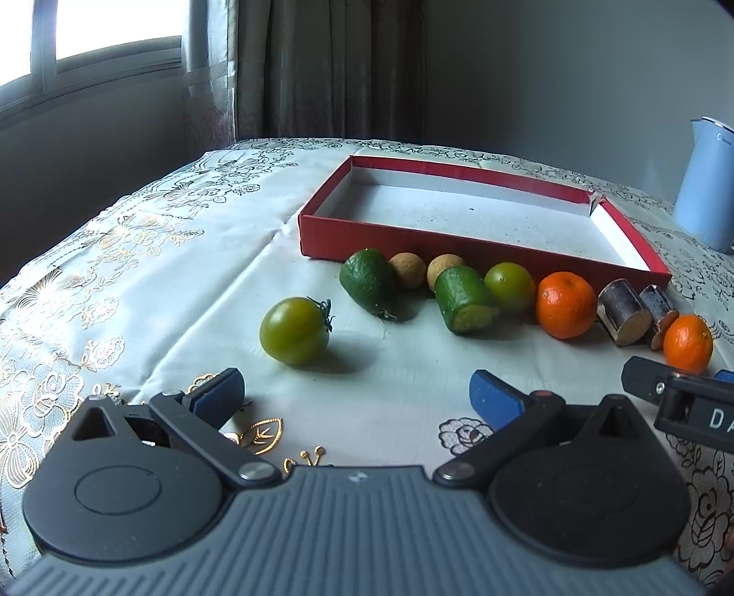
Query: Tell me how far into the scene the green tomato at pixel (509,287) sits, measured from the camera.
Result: 18.8 cm
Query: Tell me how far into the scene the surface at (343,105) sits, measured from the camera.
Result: 86.7 cm
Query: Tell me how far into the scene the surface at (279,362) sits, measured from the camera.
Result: 16.9 cm
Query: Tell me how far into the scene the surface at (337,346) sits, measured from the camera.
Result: 18.1 cm
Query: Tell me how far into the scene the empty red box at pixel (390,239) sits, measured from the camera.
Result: 22.5 cm
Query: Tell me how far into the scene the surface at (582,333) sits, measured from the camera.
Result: 17.7 cm
